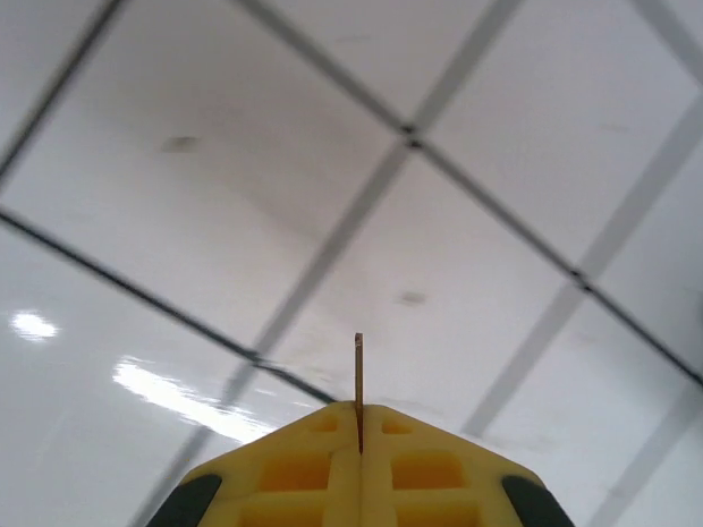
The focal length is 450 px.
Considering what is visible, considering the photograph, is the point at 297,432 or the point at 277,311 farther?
the point at 277,311

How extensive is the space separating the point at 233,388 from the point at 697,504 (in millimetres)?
256

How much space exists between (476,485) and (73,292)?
0.14 meters

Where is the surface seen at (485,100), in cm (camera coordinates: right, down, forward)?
(5.0, -6.1, 16.6)

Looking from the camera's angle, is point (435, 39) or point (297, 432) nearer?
point (297, 432)

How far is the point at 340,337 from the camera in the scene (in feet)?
0.56

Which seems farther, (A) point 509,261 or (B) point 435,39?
(A) point 509,261

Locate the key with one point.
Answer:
(358, 370)

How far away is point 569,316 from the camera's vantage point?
0.641 ft

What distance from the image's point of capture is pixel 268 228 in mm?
157

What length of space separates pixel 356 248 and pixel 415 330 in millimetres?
42

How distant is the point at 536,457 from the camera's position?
20.7 centimetres

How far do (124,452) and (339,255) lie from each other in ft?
0.35

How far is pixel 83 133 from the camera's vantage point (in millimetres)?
138

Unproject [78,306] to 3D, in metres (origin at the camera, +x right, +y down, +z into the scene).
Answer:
(-0.091, 0.014, 0.148)

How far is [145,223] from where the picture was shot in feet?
0.48

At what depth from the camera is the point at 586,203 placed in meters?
0.19

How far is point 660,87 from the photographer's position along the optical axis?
0.18 m
